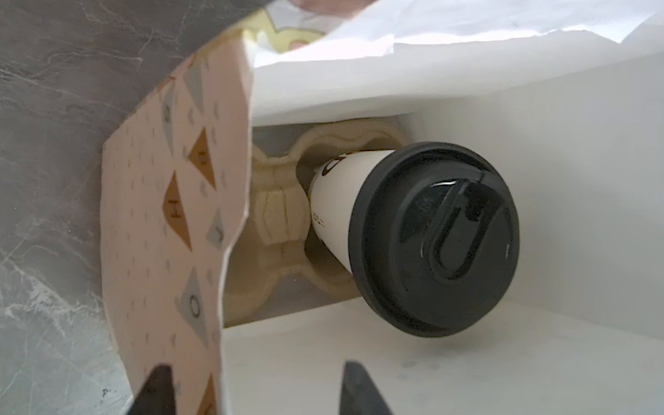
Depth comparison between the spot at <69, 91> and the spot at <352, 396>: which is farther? spot at <69, 91>
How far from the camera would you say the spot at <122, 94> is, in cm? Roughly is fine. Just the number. 31
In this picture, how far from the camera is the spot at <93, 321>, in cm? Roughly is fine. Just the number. 31
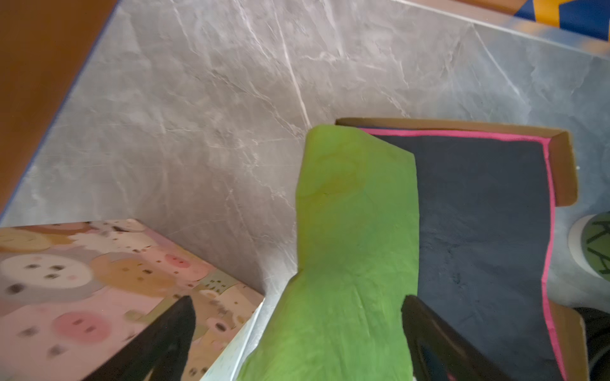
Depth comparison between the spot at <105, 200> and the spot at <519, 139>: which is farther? spot at <105, 200>
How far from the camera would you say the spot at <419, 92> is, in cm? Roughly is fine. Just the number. 27
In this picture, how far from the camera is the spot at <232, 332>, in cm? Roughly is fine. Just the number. 18
